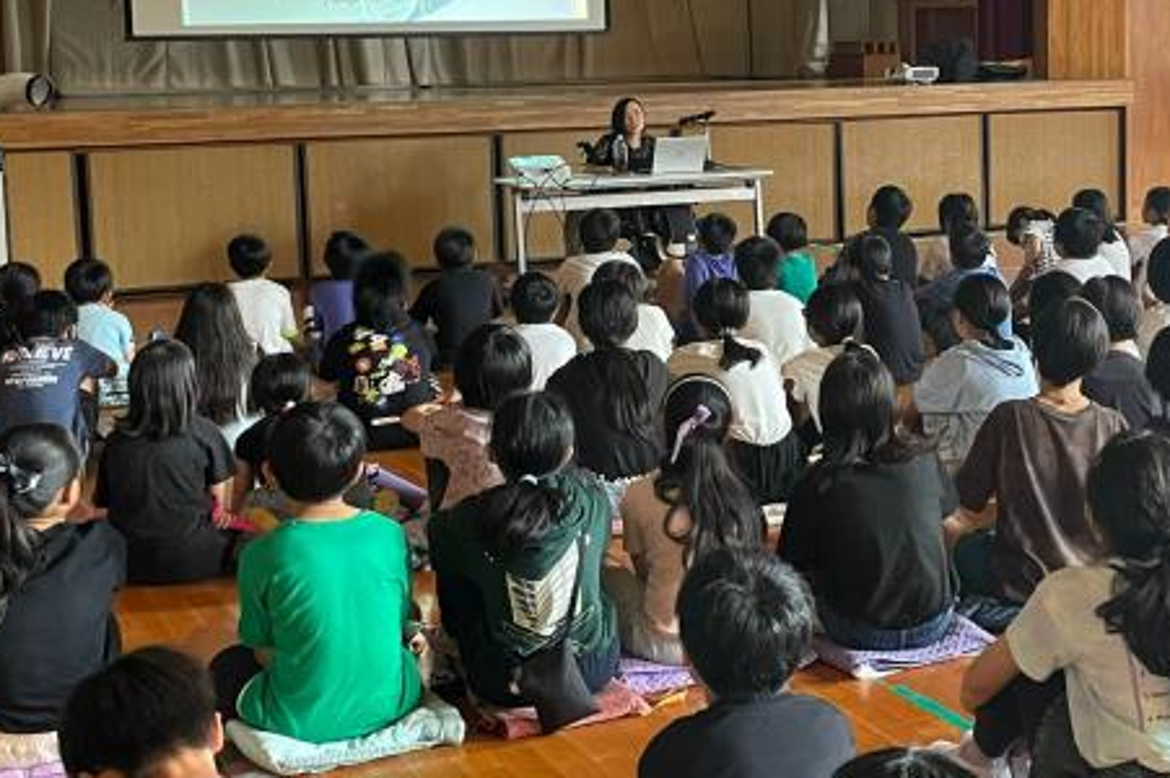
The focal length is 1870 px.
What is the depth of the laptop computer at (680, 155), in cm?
853.1
